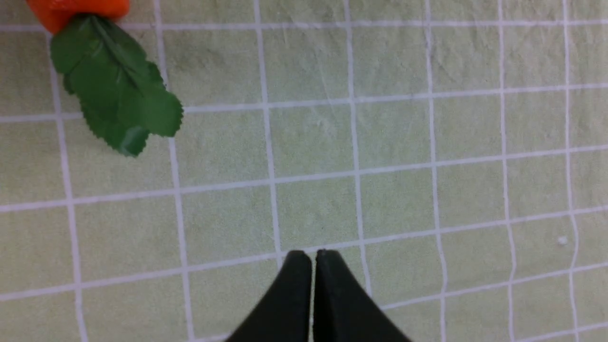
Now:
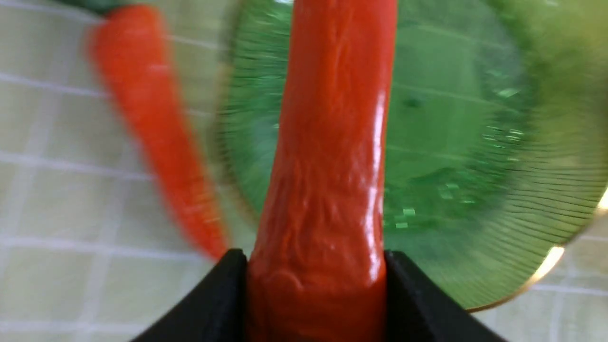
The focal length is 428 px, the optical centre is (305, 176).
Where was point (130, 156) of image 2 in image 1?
out of view
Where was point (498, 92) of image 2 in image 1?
out of view
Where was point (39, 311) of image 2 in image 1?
out of view
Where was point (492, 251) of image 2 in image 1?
out of view
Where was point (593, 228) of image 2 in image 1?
out of view
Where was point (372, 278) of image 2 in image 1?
moved
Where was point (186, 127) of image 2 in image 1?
out of view
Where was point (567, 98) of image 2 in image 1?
out of view
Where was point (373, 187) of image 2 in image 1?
moved
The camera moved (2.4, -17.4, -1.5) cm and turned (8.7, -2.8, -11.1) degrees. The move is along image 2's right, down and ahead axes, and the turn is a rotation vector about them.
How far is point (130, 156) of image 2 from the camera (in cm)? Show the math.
Match in image 1: out of view, so can't triangulate
Depth by eye: about 23.3 cm
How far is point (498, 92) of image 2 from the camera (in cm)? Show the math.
Match in image 1: out of view, so can't triangulate
Depth by eye: about 28.3 cm
